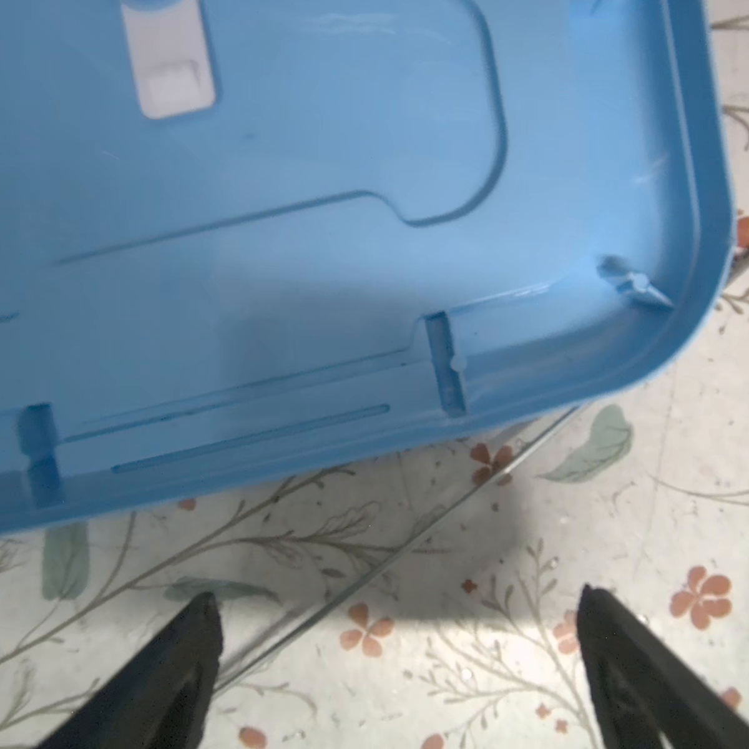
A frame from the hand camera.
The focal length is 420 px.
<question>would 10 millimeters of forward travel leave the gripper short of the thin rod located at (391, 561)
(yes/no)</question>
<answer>Yes</answer>
